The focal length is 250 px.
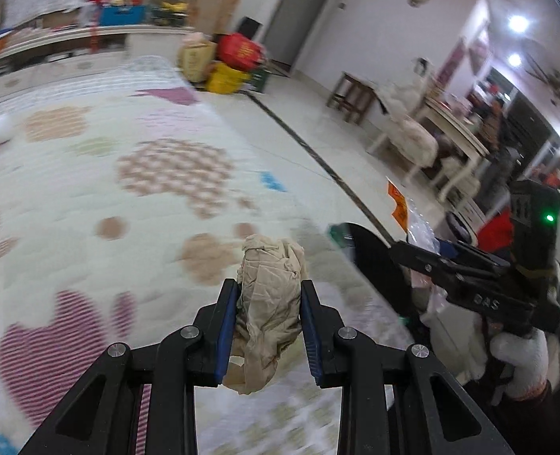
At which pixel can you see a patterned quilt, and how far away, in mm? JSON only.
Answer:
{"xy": [112, 175], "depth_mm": 205}

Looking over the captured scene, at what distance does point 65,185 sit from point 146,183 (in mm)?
90

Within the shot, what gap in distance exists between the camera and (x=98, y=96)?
284 mm

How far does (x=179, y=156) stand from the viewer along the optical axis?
26.1 centimetres

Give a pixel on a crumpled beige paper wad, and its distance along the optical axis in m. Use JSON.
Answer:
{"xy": [267, 315], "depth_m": 0.108}

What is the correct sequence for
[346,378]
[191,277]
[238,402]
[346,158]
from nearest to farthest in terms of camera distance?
[346,378] → [238,402] → [191,277] → [346,158]

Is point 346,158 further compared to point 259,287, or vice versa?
point 346,158

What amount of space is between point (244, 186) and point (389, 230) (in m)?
1.305

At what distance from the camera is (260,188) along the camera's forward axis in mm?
283

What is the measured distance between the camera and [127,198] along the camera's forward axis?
0.198 meters

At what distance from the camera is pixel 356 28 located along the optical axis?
215.7cm

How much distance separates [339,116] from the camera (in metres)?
2.480

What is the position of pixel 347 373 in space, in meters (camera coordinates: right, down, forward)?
(0.022, 0.046, 0.066)

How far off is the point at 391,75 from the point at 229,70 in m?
1.779

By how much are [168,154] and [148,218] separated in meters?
0.098

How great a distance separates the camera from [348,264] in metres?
0.264

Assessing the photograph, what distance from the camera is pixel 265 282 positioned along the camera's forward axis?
114mm

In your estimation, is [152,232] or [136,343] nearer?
[136,343]

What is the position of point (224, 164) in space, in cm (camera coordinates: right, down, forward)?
(-6.6, -7.6, 28.4)
